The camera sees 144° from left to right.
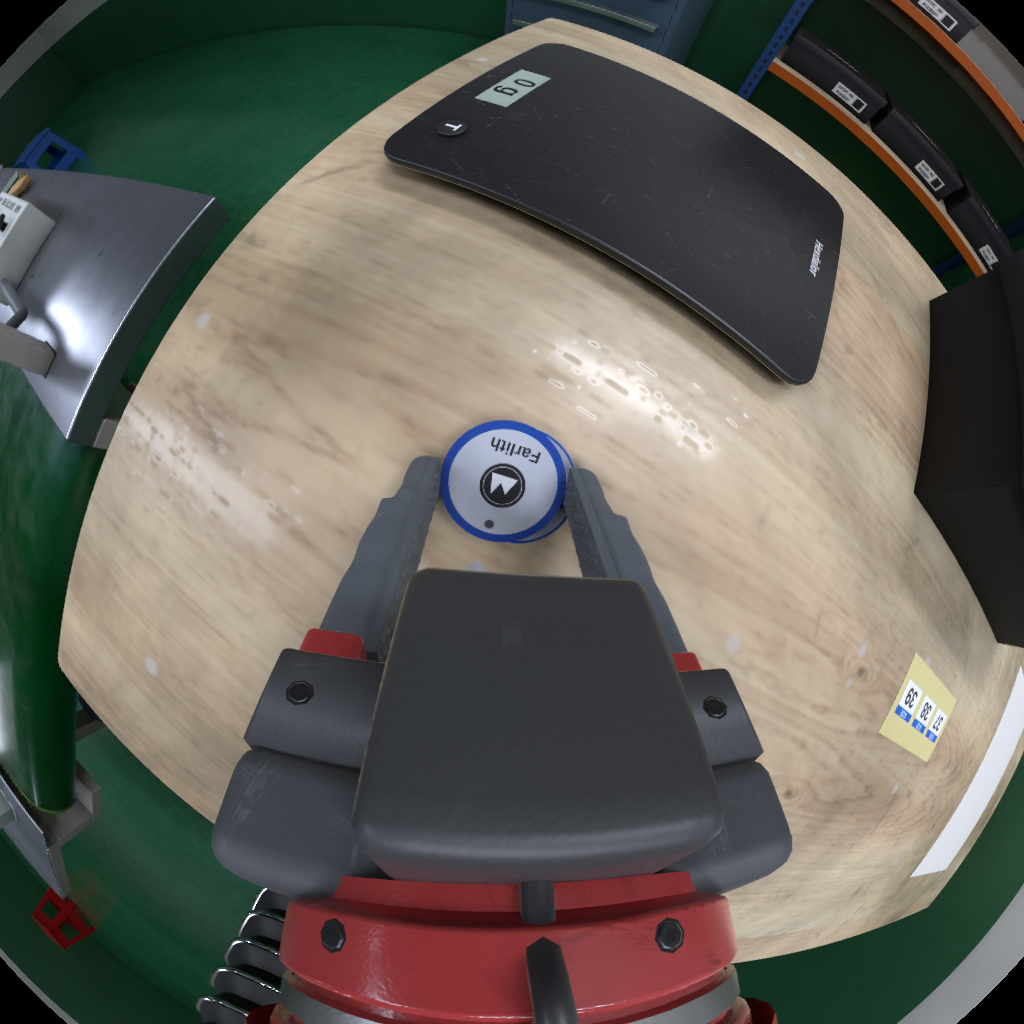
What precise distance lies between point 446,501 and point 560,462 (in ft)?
0.16

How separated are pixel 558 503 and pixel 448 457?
0.05 metres

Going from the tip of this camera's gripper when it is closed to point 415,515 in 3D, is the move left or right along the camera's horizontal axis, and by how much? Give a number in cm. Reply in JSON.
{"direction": "left", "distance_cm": 2.6}

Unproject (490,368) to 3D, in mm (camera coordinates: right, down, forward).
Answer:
(-10, -66, 180)

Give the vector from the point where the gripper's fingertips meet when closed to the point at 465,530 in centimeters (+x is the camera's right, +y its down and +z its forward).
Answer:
(-1.6, 2.1, 0.5)

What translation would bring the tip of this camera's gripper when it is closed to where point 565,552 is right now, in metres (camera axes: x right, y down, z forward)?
(0.027, 0.031, 0.012)

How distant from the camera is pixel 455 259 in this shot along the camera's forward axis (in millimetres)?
180

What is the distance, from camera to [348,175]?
0.582ft

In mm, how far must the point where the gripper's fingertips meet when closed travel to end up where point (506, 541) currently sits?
27

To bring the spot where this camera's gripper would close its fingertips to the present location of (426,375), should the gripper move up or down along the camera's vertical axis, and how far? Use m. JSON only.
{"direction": "up", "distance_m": 0.049}

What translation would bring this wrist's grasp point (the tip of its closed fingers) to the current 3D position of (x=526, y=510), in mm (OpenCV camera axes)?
(10, 13, 4)

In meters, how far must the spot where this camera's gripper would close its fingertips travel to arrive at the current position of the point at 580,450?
0.04

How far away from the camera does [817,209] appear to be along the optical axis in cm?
18.0

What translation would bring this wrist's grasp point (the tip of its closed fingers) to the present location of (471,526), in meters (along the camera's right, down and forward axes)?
(-0.014, 0.019, 0.005)

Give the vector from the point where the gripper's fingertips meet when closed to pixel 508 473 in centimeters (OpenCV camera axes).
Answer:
(0.2, -0.3, -0.1)

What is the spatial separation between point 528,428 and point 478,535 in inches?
1.97

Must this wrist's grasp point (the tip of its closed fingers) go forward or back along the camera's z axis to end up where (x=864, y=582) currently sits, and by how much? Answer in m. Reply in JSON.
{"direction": "forward", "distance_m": 0.025}

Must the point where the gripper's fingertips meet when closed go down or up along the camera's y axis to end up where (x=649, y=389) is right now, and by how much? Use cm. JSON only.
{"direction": "up", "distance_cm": 4.6}

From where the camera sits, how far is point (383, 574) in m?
0.10

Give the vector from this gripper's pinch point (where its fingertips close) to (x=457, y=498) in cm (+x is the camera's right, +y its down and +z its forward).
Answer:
(-1.9, 0.8, 0.1)
